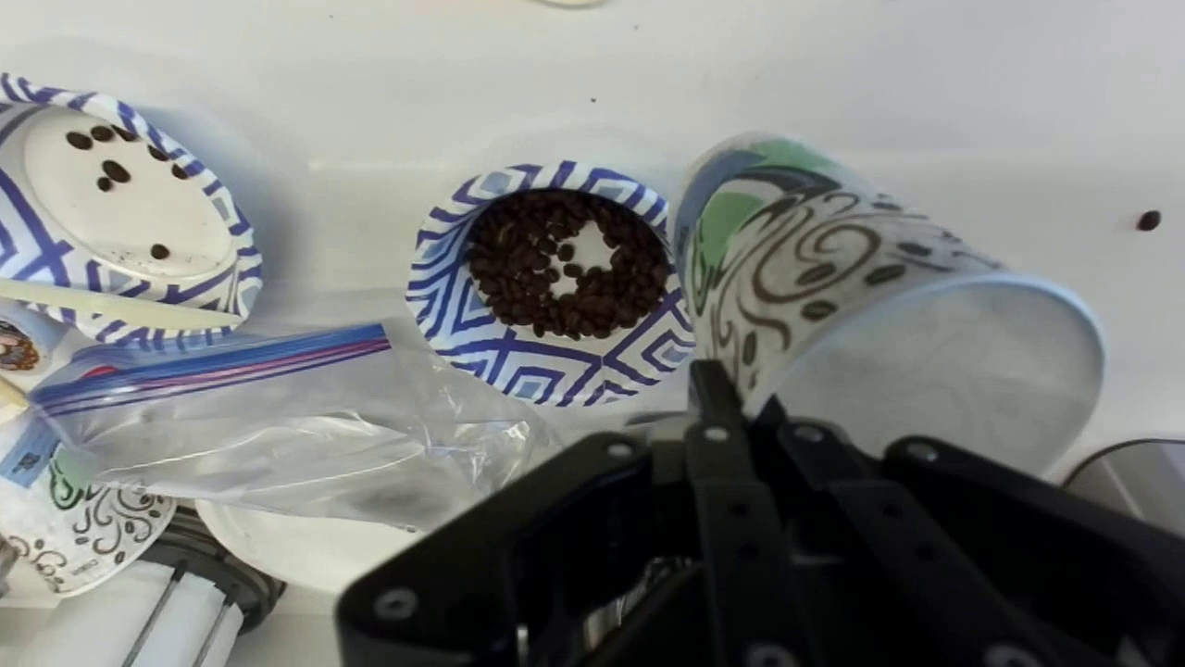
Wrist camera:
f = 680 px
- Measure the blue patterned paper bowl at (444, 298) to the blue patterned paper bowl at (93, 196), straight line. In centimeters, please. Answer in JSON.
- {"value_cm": 18.6}
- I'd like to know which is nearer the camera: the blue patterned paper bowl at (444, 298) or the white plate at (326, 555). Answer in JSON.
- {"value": "blue patterned paper bowl"}
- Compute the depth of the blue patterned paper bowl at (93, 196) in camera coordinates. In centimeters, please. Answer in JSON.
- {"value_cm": 34.8}
